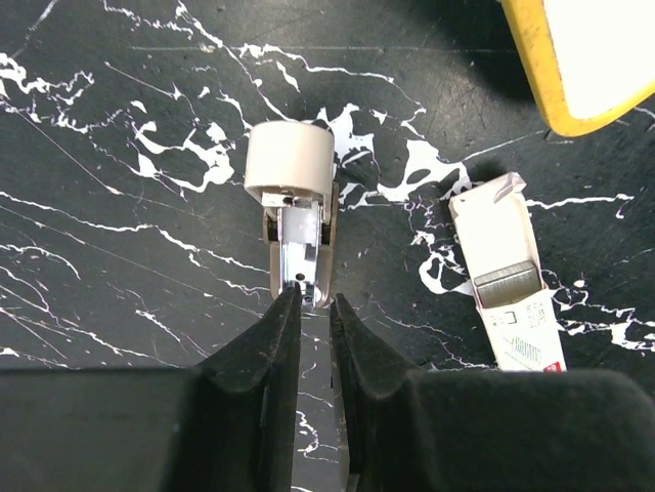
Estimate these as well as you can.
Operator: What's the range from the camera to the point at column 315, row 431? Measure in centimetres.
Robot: 24.1cm, roughly.
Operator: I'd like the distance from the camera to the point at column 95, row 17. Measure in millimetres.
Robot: The point at column 95, row 17 sits about 139mm away.
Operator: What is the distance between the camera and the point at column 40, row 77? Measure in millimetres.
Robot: Approximately 150mm.
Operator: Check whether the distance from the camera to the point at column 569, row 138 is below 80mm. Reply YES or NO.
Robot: NO
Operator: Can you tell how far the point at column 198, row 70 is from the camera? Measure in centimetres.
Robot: Its depth is about 14.6cm.
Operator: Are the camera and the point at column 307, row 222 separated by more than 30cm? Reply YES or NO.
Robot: NO
